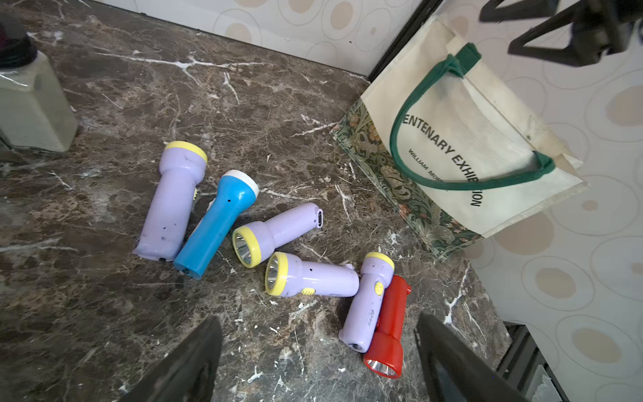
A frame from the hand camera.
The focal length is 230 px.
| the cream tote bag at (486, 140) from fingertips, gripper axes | Right 8 in, up 1 in, forward 9 in |
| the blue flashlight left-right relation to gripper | Left |
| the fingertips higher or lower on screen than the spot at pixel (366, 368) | Higher |
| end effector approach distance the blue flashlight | 6 in |
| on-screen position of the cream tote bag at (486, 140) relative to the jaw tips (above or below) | Above |
